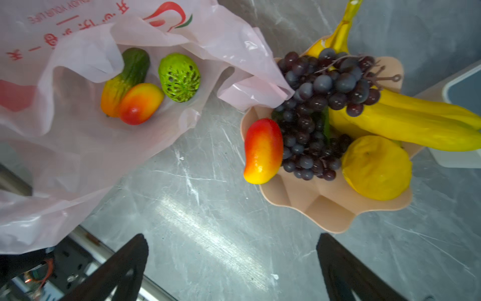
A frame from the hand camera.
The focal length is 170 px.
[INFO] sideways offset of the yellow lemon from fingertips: 16.7 cm right
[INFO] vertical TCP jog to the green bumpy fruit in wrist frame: 6.2 cm up
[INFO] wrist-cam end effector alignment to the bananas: 19.8 cm right, then 2.4 cm up
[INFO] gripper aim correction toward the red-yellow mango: 16.2 cm left, then 2.2 cm up
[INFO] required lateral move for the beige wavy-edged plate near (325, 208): right
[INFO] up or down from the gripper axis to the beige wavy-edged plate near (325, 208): down
